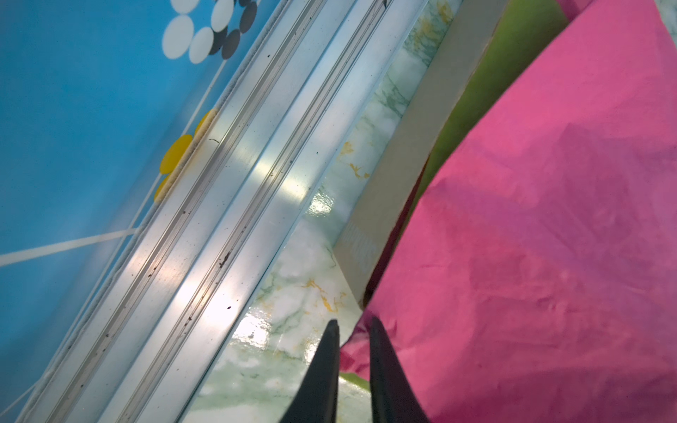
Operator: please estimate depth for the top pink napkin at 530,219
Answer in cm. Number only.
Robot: 9.7
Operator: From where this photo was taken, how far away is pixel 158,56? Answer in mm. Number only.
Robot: 93
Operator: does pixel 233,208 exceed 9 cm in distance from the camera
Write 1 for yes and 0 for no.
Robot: 1
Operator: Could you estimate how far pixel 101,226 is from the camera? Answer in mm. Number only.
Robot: 123
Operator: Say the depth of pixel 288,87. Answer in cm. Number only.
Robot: 17.5
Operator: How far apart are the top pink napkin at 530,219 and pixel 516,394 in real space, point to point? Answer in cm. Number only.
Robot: 6.2
